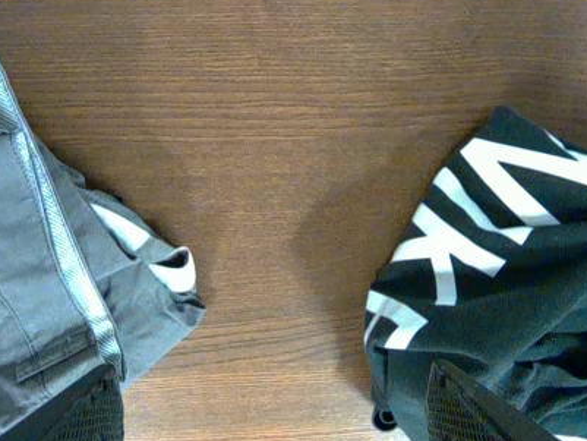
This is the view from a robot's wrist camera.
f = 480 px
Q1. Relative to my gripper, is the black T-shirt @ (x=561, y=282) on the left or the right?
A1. right

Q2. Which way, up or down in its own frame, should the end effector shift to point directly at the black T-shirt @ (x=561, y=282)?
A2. down

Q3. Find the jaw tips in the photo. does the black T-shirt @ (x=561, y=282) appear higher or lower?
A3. higher

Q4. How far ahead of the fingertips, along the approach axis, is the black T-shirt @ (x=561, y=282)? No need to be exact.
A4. 18 centimeters

